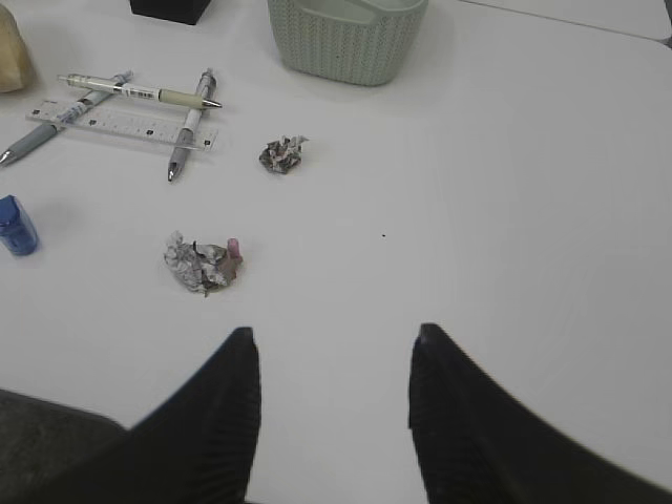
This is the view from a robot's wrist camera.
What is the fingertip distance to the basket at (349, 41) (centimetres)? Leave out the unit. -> 40.8
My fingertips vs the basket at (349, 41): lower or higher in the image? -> lower
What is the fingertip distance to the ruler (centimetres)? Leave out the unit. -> 41.3
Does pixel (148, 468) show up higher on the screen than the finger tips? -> no
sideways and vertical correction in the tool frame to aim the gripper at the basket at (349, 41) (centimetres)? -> right: 2.3 and up: 3.6
